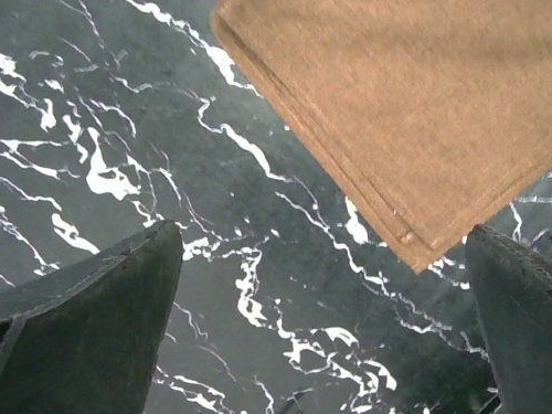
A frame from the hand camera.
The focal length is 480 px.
How far ahead along the tool axis is the coarse woven brown napkin at (436, 32) from the TCP? Measure in cm.
=> 21.0 cm.
Relative to my fingertips, how far to the side is the coarse woven brown napkin at (436, 32)? Measure in cm.
=> Right 7.8 cm.
